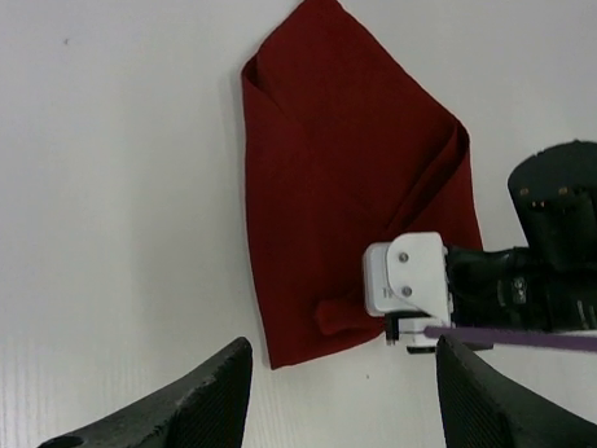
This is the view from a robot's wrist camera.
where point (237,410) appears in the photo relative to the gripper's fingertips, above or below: below
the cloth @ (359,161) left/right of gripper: right
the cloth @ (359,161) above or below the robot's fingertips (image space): above
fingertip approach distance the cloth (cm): 30.3
